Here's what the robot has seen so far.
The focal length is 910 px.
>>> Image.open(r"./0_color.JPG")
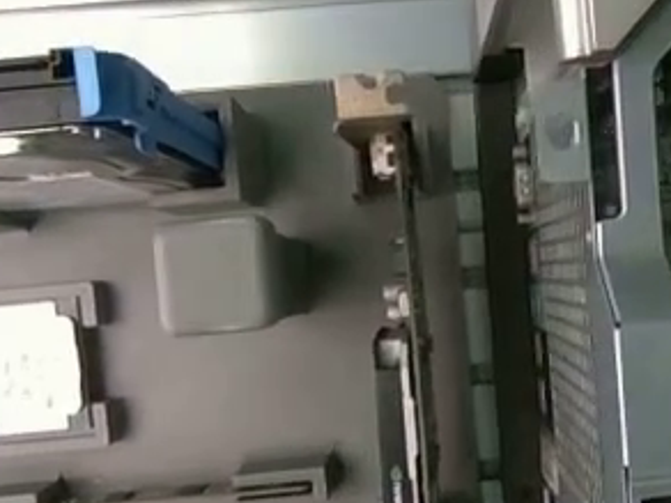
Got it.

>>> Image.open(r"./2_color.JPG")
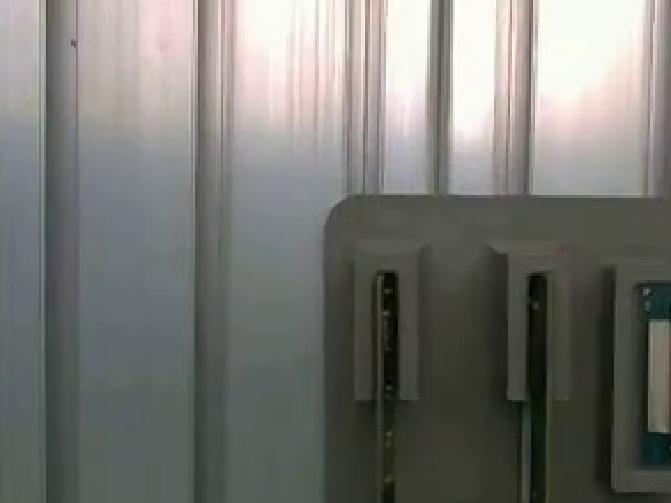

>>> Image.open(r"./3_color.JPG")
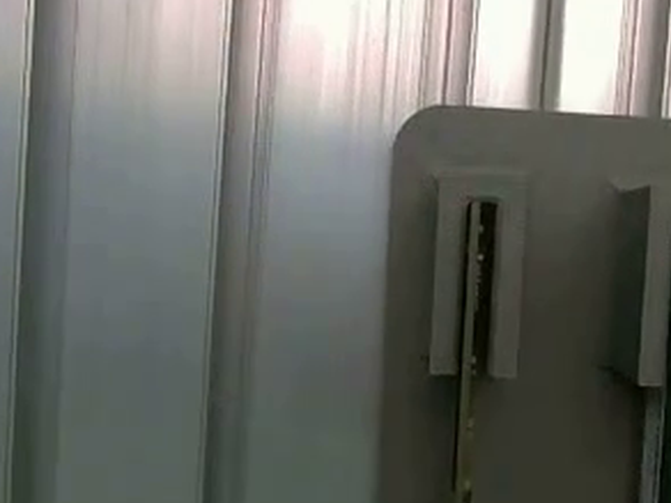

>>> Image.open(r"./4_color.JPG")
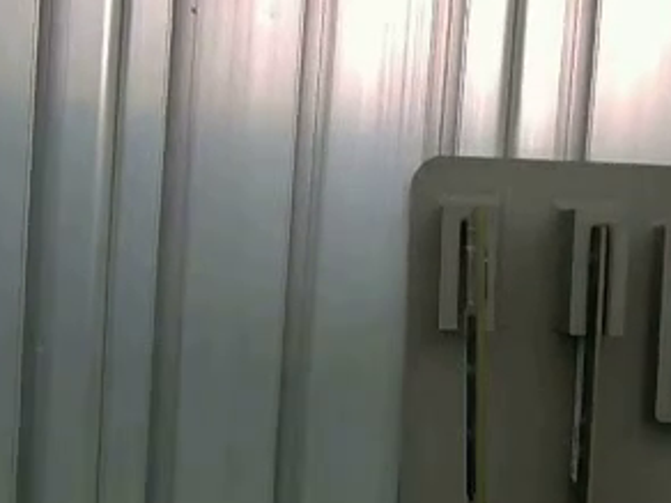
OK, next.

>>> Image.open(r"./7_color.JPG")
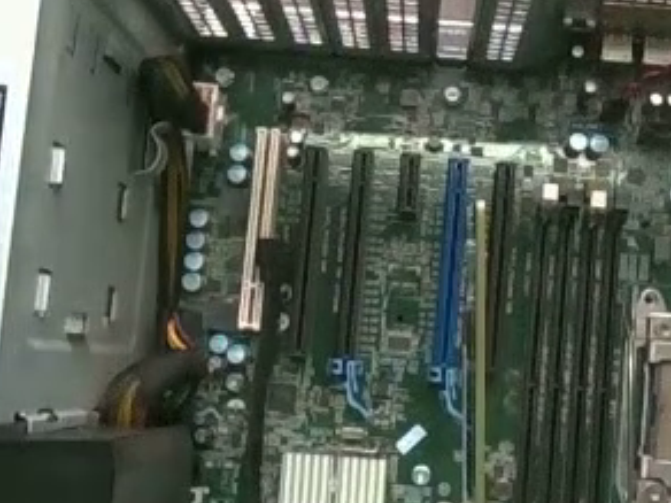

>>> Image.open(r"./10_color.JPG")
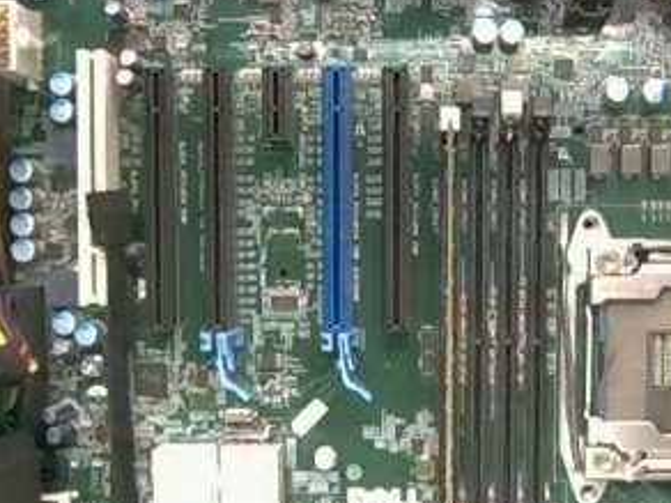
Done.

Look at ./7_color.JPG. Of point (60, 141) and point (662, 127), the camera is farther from point (662, 127).
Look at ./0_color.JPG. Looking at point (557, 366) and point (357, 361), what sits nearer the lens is point (557, 366).
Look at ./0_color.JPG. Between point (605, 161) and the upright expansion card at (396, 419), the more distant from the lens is the upright expansion card at (396, 419).
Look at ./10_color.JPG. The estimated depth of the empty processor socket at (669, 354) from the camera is 30.3 centimetres.
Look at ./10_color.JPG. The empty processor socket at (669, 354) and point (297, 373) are 13.1 centimetres apart.
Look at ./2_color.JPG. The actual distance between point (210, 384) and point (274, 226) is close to 4.6 centimetres.
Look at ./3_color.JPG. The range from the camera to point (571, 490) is 17.3 centimetres.
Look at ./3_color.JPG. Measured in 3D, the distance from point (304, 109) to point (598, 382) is 8.0 centimetres.
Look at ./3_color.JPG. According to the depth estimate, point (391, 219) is 18.0 centimetres from the camera.
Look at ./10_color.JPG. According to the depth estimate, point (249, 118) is 32.3 centimetres from the camera.
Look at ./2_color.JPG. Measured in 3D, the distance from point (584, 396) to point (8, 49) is 17.6 centimetres.
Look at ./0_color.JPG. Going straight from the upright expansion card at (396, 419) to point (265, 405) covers 8.7 centimetres.
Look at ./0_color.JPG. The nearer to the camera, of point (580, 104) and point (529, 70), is point (580, 104).
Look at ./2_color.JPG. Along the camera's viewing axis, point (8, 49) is 25.0 centimetres out.
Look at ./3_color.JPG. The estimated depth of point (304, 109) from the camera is 18.7 centimetres.
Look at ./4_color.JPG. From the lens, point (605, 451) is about 26.0 centimetres away.
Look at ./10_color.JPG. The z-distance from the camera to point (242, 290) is 32.4 centimetres.
